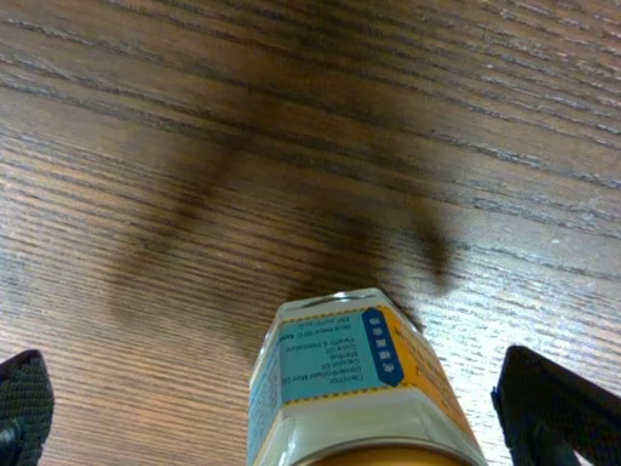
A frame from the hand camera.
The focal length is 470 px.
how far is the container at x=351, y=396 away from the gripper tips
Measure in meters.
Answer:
0.023 meters.
